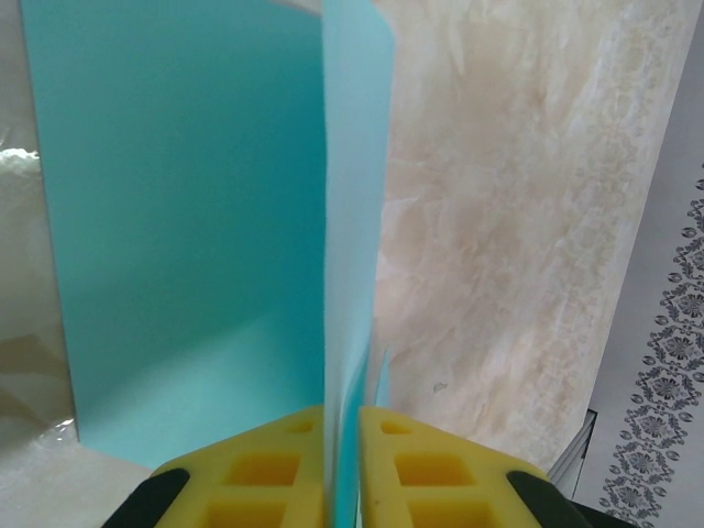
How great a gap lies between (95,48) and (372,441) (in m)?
0.083

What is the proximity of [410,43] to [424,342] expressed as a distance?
0.118 meters

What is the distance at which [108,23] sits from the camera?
7.6cm

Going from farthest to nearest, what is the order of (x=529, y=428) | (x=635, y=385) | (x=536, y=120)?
(x=635, y=385)
(x=529, y=428)
(x=536, y=120)

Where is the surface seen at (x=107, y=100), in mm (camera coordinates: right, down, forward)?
(-44, -31, 79)

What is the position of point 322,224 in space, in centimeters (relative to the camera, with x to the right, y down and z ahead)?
(-0.6, -1.2, 12.4)

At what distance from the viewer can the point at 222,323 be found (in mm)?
110

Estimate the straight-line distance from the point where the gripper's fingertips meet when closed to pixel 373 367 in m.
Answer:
0.073

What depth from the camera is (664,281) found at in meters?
0.554

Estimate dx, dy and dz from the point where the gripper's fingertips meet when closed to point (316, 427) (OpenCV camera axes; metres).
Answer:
(-0.006, -0.005, -0.015)

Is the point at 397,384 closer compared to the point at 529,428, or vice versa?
the point at 397,384

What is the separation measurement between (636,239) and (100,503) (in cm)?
64.0

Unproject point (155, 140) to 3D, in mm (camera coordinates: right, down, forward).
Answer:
(-38, -26, 87)

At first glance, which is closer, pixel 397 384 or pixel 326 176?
pixel 326 176

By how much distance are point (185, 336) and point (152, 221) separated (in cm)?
2.9

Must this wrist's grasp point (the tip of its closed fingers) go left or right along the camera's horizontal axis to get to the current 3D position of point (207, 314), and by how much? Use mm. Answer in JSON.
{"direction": "left", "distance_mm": 34}

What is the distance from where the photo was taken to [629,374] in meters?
0.600

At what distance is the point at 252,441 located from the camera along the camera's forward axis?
0.073 metres

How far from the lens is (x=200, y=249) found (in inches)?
3.93

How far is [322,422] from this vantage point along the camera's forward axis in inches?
3.16

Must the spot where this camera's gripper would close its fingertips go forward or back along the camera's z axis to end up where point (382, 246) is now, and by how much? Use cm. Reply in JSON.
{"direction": "forward", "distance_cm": 5.7}

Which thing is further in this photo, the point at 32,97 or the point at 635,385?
the point at 635,385

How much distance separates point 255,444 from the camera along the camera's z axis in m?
0.071

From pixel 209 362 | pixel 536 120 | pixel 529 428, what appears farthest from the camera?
pixel 529 428

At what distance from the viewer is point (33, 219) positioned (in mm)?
75

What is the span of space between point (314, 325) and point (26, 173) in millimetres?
82

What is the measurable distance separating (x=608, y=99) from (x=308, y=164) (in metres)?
0.281
